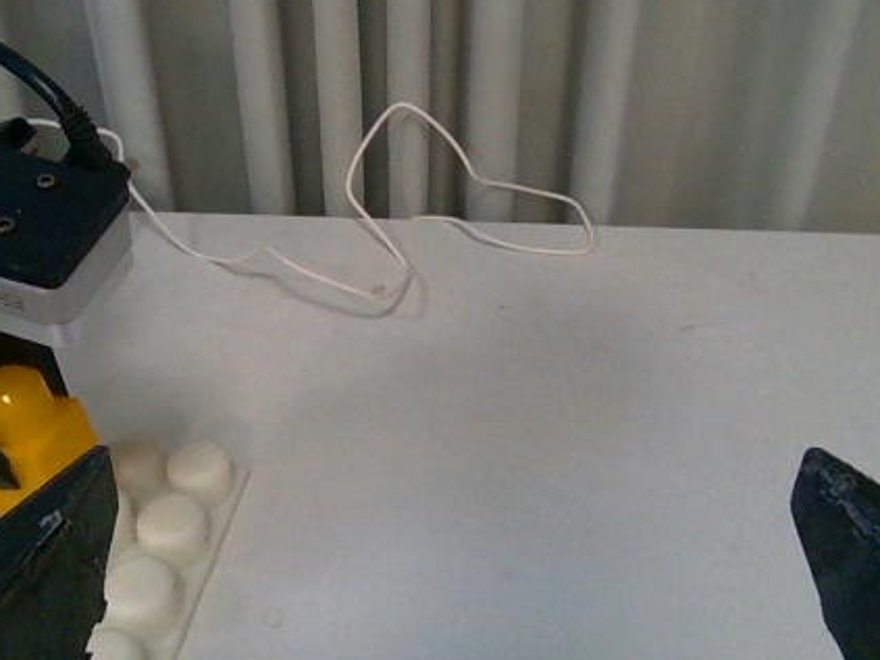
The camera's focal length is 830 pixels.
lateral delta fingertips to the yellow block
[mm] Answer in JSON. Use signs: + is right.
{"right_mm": -121}
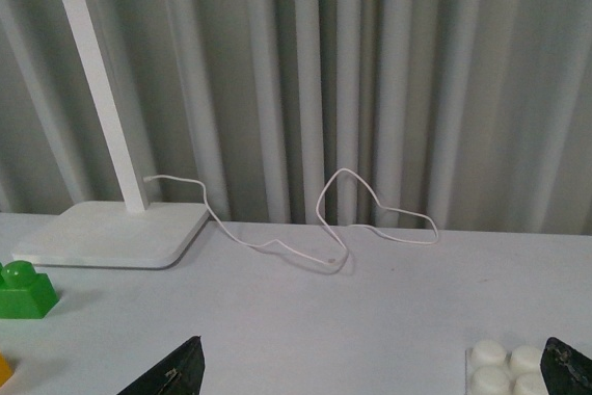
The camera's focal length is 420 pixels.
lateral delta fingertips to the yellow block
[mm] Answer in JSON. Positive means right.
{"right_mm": -286}
